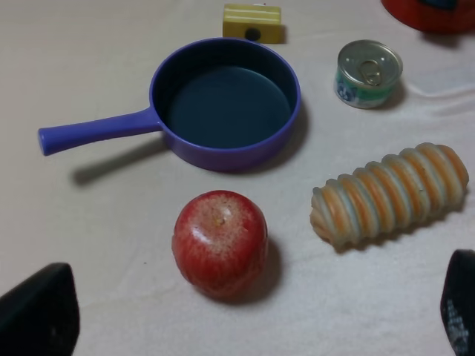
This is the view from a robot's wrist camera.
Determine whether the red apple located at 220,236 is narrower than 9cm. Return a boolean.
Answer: true
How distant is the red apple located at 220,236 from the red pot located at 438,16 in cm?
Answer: 38.2
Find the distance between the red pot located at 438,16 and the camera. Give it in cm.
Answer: 51.6
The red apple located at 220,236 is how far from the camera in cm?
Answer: 31.9
